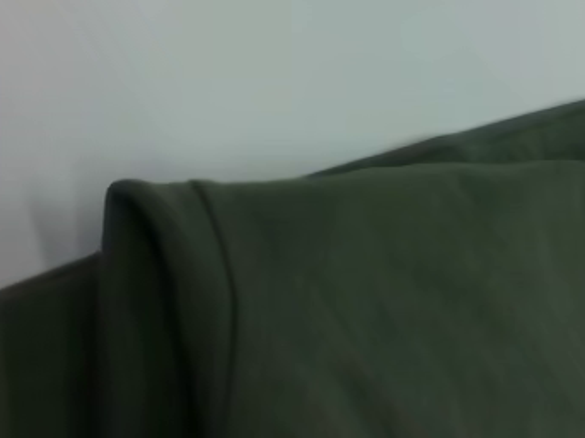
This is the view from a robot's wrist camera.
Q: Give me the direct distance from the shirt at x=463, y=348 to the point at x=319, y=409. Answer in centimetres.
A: Best guess: 5.7 cm.
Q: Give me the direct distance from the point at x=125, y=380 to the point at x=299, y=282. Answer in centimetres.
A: Best guess: 5.1 cm.
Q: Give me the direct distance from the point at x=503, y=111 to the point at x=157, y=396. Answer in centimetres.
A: Best guess: 20.4 cm.
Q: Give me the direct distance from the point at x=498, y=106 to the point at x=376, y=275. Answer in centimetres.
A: Best guess: 13.5 cm.
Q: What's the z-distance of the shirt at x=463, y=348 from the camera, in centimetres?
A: The shirt at x=463, y=348 sits about 26.8 cm away.
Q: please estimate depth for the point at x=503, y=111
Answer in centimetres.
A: Approximately 36.3 cm.
